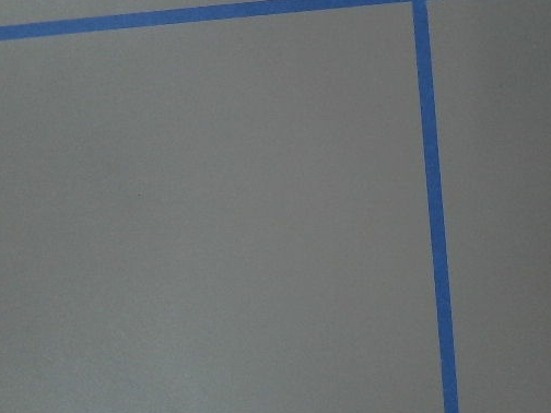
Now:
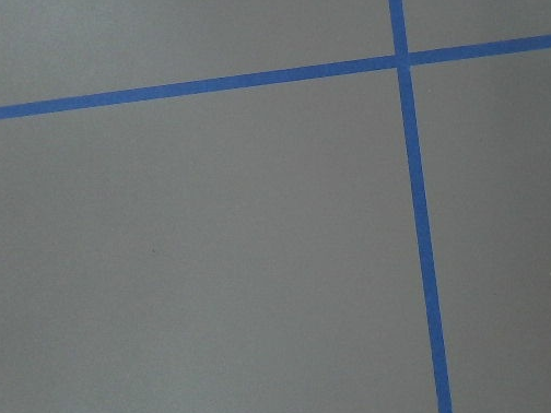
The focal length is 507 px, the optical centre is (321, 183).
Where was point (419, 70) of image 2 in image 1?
[436, 5]
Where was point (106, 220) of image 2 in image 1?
[87, 159]
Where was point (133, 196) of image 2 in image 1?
[118, 134]
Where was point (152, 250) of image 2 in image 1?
[137, 194]
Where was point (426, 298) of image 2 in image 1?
[433, 254]
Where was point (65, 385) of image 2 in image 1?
[41, 335]
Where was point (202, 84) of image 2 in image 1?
[196, 13]
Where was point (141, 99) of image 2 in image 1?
[128, 27]
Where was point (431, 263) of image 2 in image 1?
[439, 217]
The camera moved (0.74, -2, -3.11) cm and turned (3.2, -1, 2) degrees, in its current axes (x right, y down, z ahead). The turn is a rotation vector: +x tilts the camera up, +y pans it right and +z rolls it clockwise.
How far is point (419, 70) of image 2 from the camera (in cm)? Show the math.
Match in image 1: (436, 5)
Lens distortion: small
Without the rotation = (436, 5) rotated by (-3.2, 1, -2) degrees = (437, 32)
Parallax in y = 32 - 70 = -38 px
Pixels from centre = 32 - 183 = -151 px
Depth = (focal length × move down - pixels from centre × move ahead) / parallax = (507 × (-2) - (-151) × (-3.11)) / (-38) = (-1014 - 469.61) / (-38) = -1483.61 / (-38) = 39.0 cm
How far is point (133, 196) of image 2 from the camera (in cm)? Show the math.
Match in image 1: (118, 134)
Lens distortion: small
Without the rotation = (118, 134) rotated by (-3.2, 1, -2) degrees = (128, 170)
Parallax in y = 170 - 196 = -26 px
Pixels from centre = 170 - 183 = -13 px
Depth = (focal length × move down - pixels from centre × move ahead) / parallax = (507 × (-2) - (-13) × (-3.11)) / (-26) = (-1014 - 40.43) / (-26) = -1054.43 / (-26) = 40.6 cm
